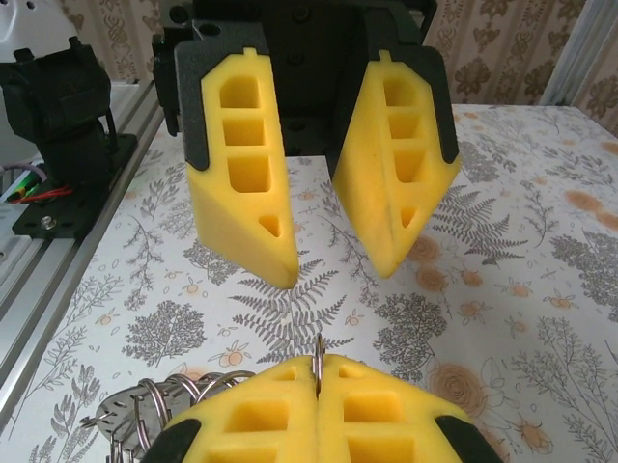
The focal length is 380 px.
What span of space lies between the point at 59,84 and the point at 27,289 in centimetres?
18.8

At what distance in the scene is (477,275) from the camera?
0.359 meters

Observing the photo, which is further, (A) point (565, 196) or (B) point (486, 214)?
(A) point (565, 196)

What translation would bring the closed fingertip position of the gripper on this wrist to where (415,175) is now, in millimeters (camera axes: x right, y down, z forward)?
(31, -53, 22)

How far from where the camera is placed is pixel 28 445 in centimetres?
23.7

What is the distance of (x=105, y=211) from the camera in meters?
0.407

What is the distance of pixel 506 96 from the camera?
74.1 centimetres

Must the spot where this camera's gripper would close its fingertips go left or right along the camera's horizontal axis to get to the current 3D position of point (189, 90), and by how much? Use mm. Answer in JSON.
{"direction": "left", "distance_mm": 34}

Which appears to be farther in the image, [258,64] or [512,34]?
[512,34]

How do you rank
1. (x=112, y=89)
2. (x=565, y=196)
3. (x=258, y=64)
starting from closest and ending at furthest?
(x=258, y=64)
(x=565, y=196)
(x=112, y=89)

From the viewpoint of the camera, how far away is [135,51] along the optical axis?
643 mm

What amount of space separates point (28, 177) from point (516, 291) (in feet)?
1.808

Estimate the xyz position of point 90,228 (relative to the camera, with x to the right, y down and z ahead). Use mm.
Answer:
(-228, -3, 385)

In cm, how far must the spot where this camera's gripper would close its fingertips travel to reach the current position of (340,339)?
21.6

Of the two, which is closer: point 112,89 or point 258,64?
point 258,64

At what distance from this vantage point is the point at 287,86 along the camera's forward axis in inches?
5.59

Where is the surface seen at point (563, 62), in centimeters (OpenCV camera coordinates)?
(46.6, -31.3, 68.9)

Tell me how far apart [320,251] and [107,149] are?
273 mm

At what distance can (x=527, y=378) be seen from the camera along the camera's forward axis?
28.3 cm

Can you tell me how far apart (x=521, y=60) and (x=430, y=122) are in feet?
2.427

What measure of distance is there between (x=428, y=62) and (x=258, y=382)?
0.105m

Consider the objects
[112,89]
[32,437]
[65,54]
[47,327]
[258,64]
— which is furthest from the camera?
[112,89]

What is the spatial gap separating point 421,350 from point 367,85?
0.783ft

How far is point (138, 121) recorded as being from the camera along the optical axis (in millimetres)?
563

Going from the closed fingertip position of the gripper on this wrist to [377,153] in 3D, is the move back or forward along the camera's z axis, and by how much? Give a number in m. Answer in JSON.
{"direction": "forward", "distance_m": 0.019}

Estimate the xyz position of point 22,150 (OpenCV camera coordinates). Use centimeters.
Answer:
(-38.5, -10.7, 49.6)

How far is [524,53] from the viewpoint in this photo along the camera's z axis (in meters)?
0.687
